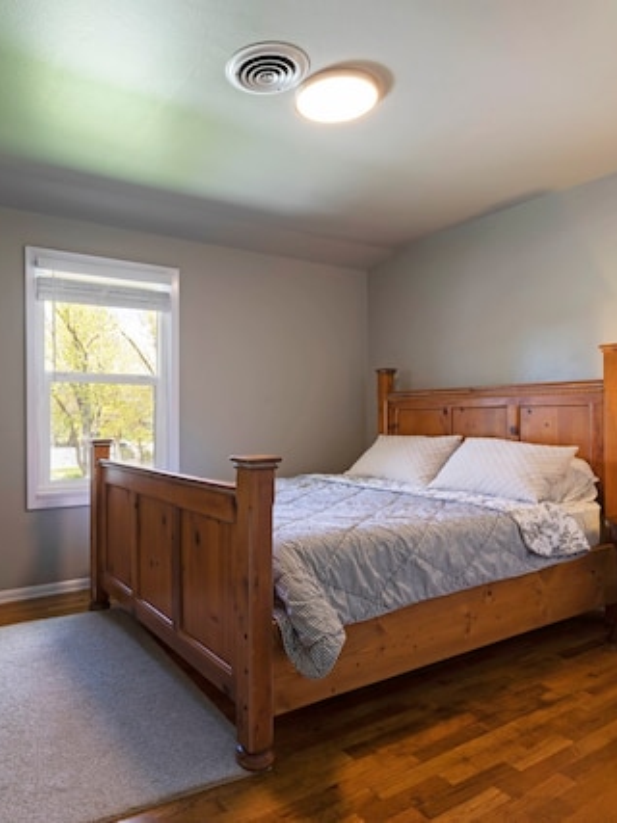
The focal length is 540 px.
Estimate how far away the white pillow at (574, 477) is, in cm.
288.3
